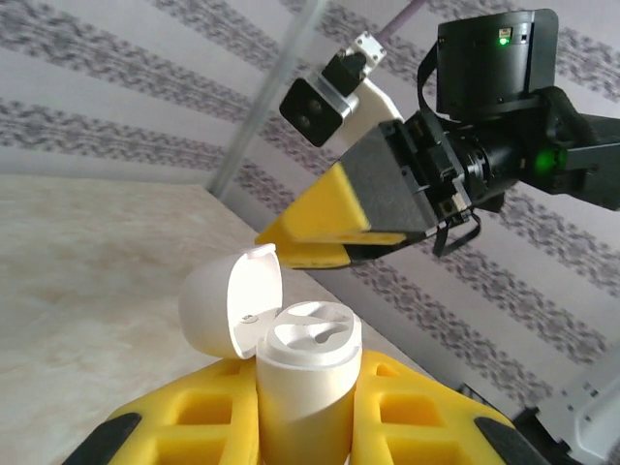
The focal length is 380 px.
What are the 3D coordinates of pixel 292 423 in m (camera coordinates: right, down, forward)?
(-0.002, 0.035, 0.070)

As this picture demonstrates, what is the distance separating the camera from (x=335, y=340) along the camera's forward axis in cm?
7.5

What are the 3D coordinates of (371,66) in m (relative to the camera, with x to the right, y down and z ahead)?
(0.043, -0.107, 0.239)

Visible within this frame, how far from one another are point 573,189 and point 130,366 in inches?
16.38

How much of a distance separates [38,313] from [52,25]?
376 mm

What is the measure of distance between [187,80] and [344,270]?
20.04 inches

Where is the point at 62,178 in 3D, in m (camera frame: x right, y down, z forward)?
(-0.391, -0.092, 0.612)

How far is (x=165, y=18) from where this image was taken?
61.0cm

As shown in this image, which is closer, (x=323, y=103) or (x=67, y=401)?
(x=323, y=103)

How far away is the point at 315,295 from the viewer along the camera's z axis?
755mm

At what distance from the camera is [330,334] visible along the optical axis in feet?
0.259

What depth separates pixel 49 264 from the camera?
44.1 centimetres

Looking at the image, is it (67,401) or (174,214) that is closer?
(67,401)

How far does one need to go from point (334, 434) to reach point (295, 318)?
0.077 ft

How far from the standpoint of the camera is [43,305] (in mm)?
389

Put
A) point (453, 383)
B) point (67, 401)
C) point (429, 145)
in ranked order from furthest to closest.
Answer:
point (453, 383) → point (67, 401) → point (429, 145)

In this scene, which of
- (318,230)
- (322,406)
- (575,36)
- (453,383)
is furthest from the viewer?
(453,383)

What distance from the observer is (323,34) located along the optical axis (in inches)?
33.36

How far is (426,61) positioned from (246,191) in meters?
0.726

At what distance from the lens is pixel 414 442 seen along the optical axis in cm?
5.8

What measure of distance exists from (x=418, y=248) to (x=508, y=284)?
0.180 m

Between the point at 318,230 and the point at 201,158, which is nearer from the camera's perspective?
the point at 318,230

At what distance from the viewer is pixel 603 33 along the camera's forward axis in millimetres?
645
